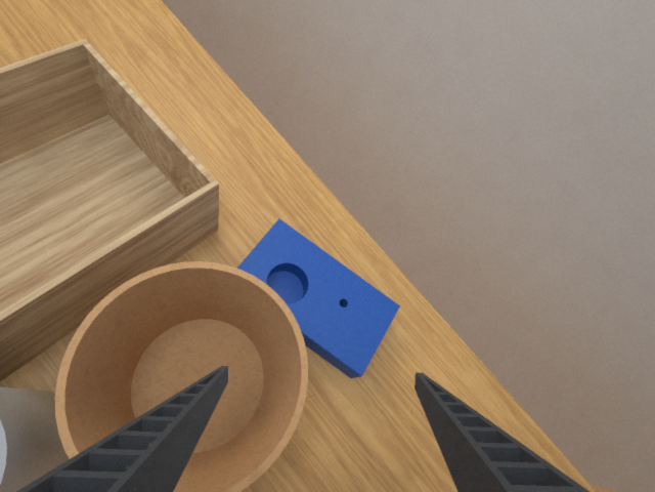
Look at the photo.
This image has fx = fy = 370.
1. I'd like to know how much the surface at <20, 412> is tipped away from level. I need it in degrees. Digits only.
90
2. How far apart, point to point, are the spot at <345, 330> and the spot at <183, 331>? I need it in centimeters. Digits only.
11.4
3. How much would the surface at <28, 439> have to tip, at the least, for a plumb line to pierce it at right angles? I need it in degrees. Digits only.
90
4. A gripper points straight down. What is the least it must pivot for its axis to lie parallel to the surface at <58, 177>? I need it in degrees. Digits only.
90
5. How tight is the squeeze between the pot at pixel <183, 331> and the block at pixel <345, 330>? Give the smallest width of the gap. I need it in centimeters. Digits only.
1.4
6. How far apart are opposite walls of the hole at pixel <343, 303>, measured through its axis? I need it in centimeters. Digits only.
0.7
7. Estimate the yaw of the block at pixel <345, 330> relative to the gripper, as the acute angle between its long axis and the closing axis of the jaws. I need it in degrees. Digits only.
31
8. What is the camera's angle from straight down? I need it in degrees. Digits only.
27
